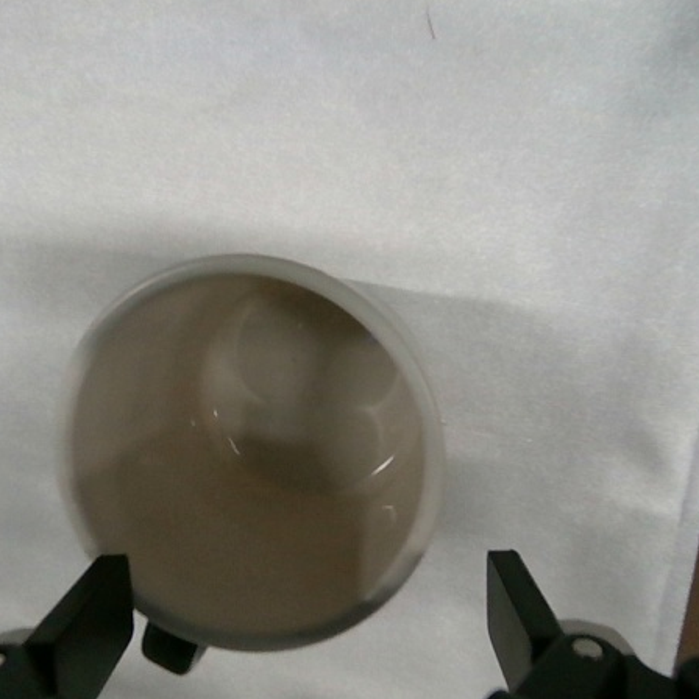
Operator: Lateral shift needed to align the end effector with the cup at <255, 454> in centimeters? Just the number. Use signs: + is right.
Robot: -2.2
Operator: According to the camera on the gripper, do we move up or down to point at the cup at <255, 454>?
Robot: up
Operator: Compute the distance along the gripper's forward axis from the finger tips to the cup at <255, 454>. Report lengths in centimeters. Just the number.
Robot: 5.2
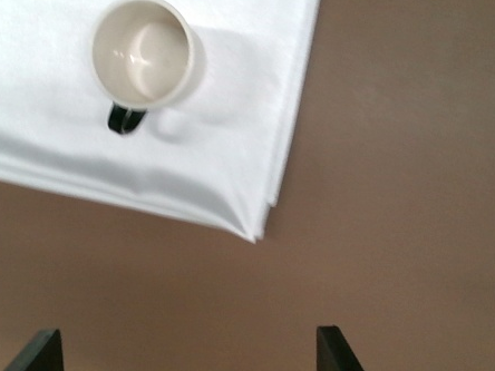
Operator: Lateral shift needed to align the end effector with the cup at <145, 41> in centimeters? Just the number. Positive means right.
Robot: -6.2
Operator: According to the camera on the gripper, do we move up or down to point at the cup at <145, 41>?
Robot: up
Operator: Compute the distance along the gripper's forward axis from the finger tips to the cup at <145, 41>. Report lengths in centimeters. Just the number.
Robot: 30.5
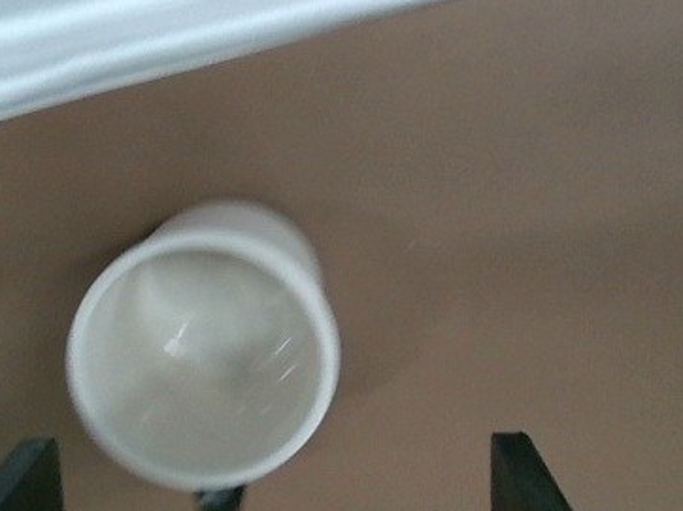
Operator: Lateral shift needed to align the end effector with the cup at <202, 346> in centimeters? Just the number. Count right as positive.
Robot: -4.4
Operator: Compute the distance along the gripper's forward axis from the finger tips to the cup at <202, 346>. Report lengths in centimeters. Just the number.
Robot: 16.5
